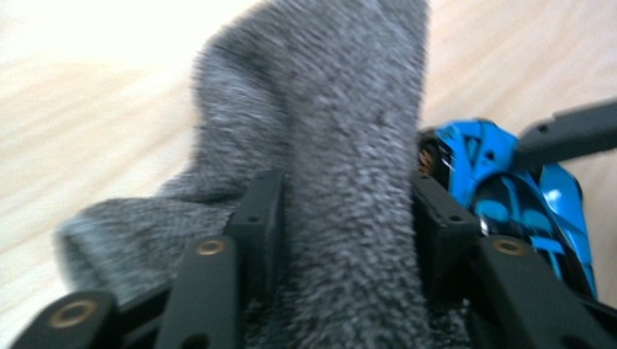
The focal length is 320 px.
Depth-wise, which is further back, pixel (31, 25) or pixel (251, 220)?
The farther one is pixel (31, 25).
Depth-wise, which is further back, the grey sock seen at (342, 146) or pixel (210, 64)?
The farther one is pixel (210, 64).
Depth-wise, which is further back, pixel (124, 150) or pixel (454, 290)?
The farther one is pixel (124, 150).
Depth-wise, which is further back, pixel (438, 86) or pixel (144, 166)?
The farther one is pixel (438, 86).
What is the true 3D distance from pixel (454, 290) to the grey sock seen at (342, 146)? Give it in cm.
Roughly 3.9 cm.
